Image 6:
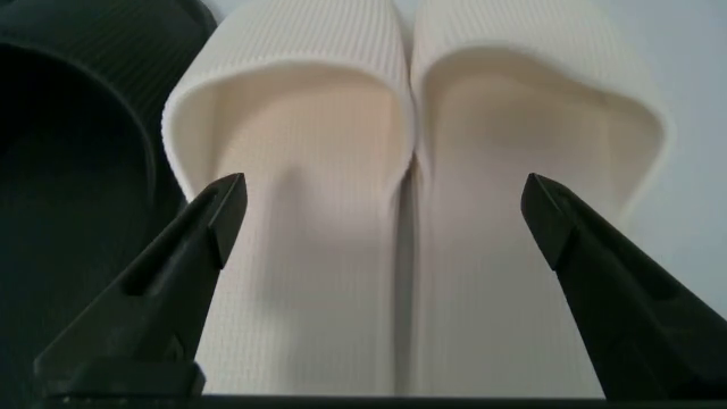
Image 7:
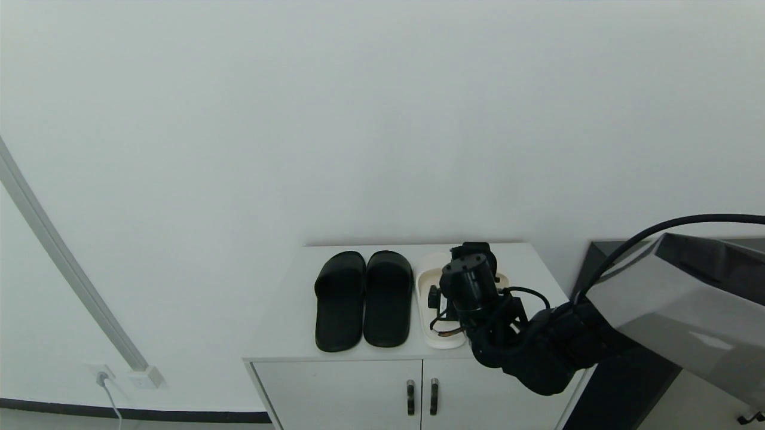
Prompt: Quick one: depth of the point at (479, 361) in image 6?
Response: 149 mm.

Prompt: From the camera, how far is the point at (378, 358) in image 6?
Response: 151 mm.

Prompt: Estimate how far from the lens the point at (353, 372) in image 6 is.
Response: 148 mm.

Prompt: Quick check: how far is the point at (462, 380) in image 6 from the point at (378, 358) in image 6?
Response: 35 mm.

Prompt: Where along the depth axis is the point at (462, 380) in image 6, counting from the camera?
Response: 150 mm.

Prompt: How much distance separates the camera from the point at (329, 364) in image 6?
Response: 147 mm.

